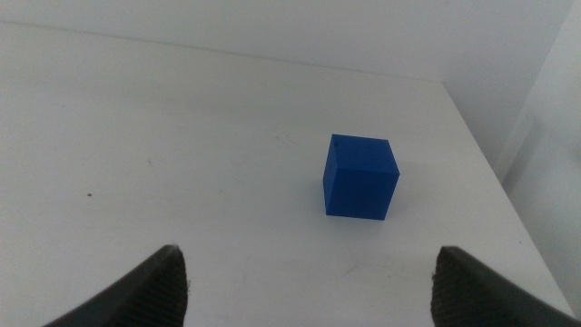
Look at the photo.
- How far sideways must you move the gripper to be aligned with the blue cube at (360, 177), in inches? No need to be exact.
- Right by 2 in.
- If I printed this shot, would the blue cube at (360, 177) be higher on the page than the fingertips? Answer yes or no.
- Yes.
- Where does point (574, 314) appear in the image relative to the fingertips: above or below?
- Below.
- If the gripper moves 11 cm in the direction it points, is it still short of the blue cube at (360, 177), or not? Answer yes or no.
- Yes.
